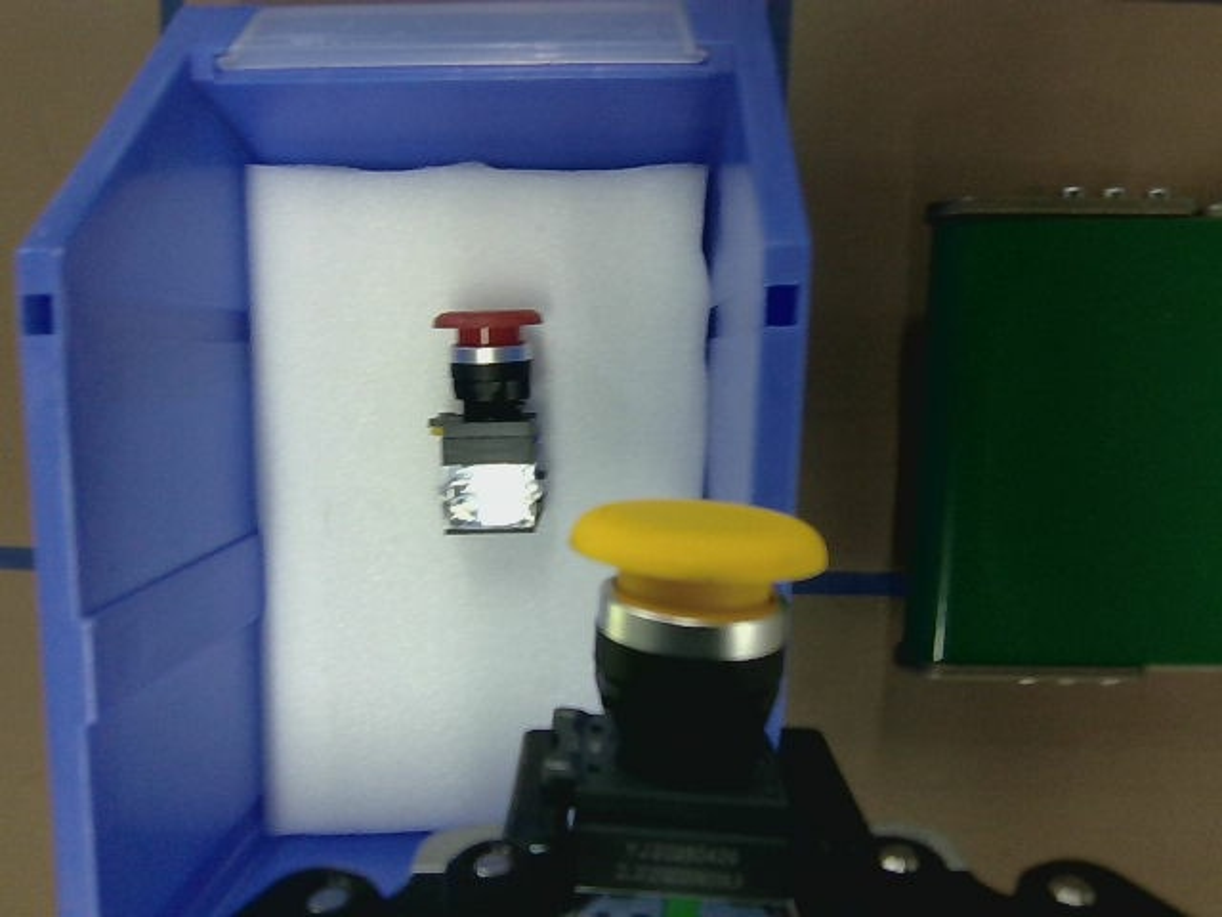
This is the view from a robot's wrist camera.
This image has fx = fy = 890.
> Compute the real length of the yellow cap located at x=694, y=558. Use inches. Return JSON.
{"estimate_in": 1.3}
